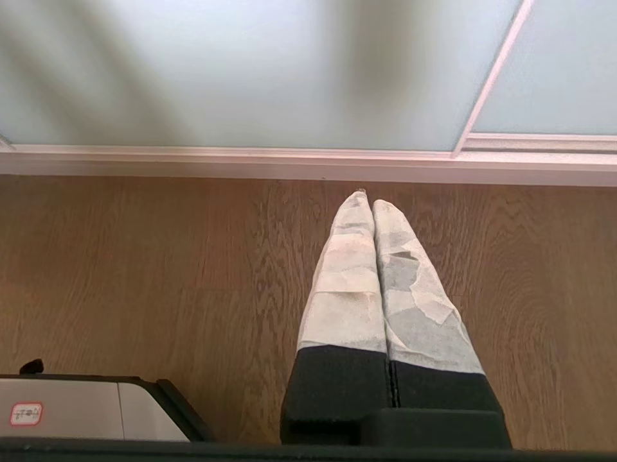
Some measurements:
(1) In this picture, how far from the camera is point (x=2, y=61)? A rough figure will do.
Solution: approximately 58 cm
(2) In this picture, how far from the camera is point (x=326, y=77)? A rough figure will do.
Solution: approximately 57 cm
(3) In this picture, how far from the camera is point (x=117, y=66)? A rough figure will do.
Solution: approximately 57 cm
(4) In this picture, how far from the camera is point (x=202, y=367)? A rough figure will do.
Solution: approximately 69 cm
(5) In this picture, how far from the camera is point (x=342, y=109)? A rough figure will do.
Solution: approximately 63 cm
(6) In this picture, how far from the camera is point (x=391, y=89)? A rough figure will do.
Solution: approximately 59 cm
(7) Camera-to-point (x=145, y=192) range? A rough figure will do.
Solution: approximately 81 cm
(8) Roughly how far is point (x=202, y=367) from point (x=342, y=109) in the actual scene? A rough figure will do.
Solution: approximately 47 cm
